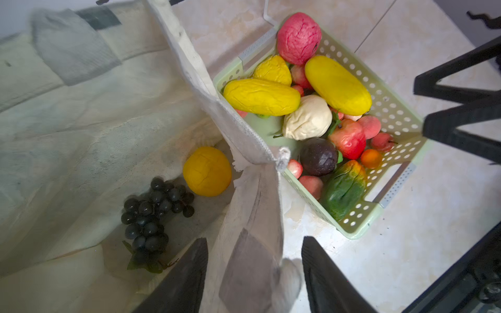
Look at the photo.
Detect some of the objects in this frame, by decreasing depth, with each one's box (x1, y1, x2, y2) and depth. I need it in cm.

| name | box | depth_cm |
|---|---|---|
| pink peach | [357, 115, 381, 139] | 30.8 |
| orange fruit | [361, 149, 383, 169] | 30.5 |
| yellow mango | [253, 55, 292, 87] | 29.6 |
| light green plastic basket | [213, 28, 426, 239] | 29.5 |
| pink peach | [299, 176, 324, 200] | 28.1 |
| yellow mango | [305, 56, 372, 116] | 26.9 |
| yellow mango | [223, 79, 301, 116] | 26.0 |
| green papaya | [321, 160, 367, 221] | 25.9 |
| orange fruit | [183, 147, 231, 197] | 25.3 |

